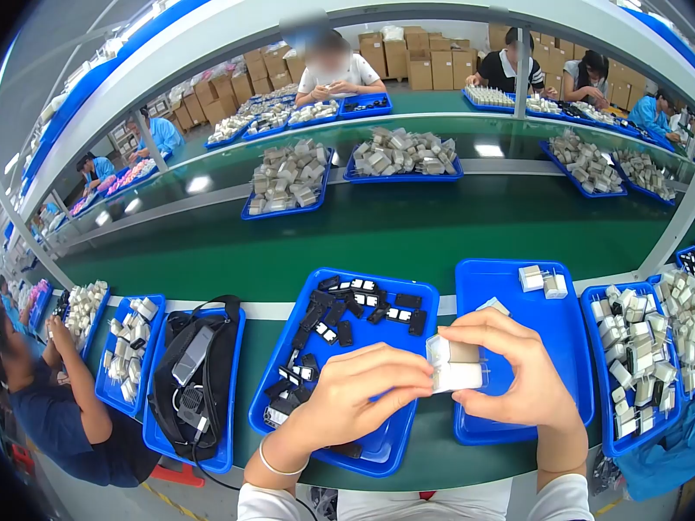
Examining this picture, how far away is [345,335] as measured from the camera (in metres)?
0.449

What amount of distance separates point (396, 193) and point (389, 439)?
638 mm

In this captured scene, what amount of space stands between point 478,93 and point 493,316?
1292 mm

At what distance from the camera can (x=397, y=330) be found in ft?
1.425

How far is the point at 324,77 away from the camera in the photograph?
1.271m

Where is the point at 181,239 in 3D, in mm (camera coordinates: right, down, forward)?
(-644, -79, 889)

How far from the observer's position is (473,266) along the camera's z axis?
453 mm

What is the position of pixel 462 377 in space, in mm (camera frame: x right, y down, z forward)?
(91, 95, 185)

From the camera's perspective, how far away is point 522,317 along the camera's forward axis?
400 millimetres

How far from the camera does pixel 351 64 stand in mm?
1256

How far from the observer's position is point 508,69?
40.66 inches

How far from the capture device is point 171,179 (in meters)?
1.375

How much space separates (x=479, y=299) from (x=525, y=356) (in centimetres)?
28.4

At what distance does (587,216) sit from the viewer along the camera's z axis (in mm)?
517

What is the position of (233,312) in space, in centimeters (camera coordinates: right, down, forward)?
(-22.8, 10.3, 49.1)
